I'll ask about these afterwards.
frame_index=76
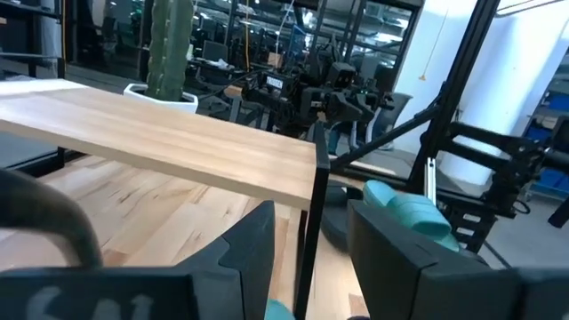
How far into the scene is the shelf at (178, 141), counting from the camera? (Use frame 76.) 0.30 meters
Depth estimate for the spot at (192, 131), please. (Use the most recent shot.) 0.35 meters
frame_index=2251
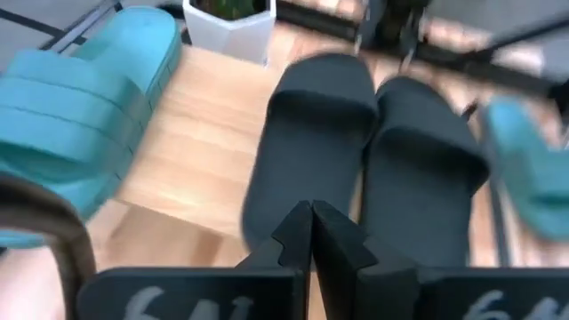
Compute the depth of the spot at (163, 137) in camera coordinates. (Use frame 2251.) 0.27 meters
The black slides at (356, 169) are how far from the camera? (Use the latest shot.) 0.24 meters
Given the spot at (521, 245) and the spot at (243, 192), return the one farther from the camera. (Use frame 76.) the spot at (521, 245)
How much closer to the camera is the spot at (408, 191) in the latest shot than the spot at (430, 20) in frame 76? 4.44 meters
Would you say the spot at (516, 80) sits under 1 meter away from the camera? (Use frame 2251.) yes
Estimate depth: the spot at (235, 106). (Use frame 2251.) 0.29 meters
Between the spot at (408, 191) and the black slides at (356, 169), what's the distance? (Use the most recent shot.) 0.04 meters
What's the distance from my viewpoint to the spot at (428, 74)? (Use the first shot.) 4.84 meters
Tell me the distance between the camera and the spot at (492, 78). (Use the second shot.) 0.60 meters
